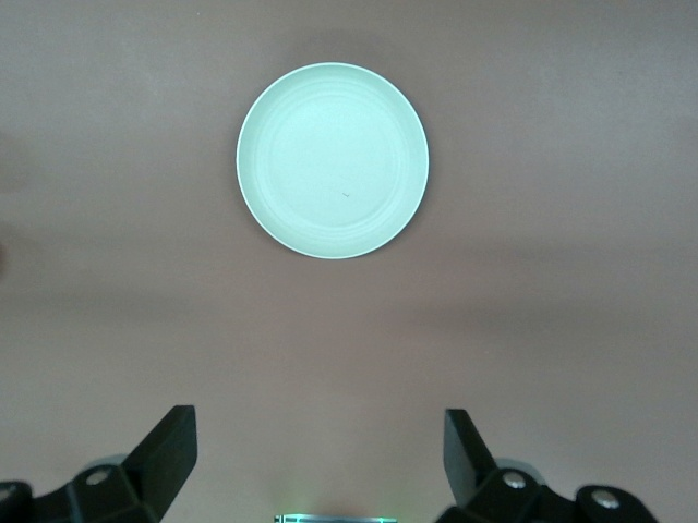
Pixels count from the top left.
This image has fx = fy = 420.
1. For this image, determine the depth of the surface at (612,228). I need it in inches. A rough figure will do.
about 21 inches
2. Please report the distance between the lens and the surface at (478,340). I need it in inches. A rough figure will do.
about 23 inches
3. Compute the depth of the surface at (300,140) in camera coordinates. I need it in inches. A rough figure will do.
about 20 inches
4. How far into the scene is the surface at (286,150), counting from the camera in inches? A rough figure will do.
about 20 inches
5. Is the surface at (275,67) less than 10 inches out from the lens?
no
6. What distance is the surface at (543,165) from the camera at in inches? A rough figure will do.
about 20 inches
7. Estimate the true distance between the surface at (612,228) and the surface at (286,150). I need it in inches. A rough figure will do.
about 17 inches
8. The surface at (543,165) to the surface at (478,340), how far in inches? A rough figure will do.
about 10 inches
